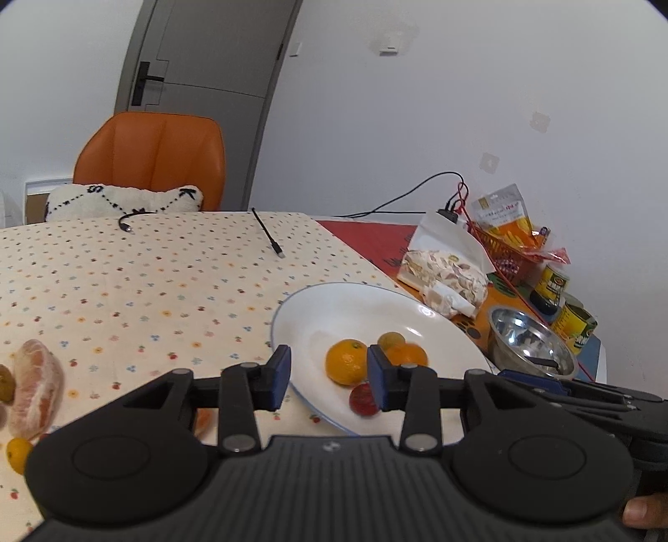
Q: What distance separates the spot at column 287, row 235 from the camera? Tell me briefly.
A: The range from the camera to the spot at column 287, row 235 is 51.9 centimetres.
Q: Going by depth from the camera, is the spot at column 336, row 87 the nearer one relative to the spot at column 105, row 478? Return a boolean.
A: false
Q: Estimate the camera's range to the spot at column 308, row 88. Tell me briefly.
A: The distance from the camera to the spot at column 308, row 88 is 134.5 centimetres.
Q: the depth at the spot at column 454, row 26? Tell me briefly.
A: The camera is separated from the spot at column 454, row 26 by 73.7 centimetres.
